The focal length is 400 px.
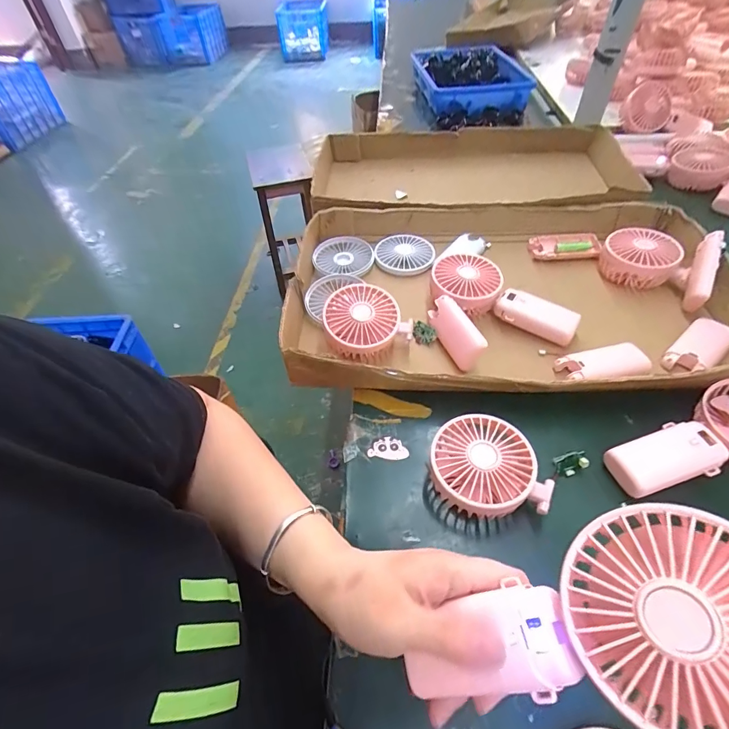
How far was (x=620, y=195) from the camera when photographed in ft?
1.922

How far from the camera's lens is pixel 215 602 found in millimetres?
223

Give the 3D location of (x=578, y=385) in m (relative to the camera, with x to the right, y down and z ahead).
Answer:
(0.211, 0.021, 0.393)

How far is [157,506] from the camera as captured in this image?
0.688 ft

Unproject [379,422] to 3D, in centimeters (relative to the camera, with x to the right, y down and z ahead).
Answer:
(1.6, 6.1, 42.3)

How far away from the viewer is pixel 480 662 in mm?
192

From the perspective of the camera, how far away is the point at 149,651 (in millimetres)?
183

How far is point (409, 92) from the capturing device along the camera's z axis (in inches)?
43.30

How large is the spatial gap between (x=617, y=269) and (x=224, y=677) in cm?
58.8

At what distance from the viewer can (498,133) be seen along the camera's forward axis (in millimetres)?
771

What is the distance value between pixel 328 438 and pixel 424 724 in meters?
0.975

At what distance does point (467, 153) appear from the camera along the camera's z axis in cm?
78.8

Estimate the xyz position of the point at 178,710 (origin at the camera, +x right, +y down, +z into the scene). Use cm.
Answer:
(-8.8, 16.3, 18.9)

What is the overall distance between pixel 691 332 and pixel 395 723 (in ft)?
1.610

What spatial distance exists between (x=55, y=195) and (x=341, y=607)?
8.499ft

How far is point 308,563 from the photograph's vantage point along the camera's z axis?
257 mm

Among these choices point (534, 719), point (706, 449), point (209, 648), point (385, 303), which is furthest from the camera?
point (385, 303)

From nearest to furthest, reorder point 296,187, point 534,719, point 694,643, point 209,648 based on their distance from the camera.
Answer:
point 694,643 < point 209,648 < point 534,719 < point 296,187

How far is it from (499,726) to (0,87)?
3.011m

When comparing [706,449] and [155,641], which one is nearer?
[155,641]

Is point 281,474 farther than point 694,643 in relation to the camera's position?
Yes

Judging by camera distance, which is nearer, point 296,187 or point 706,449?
point 706,449
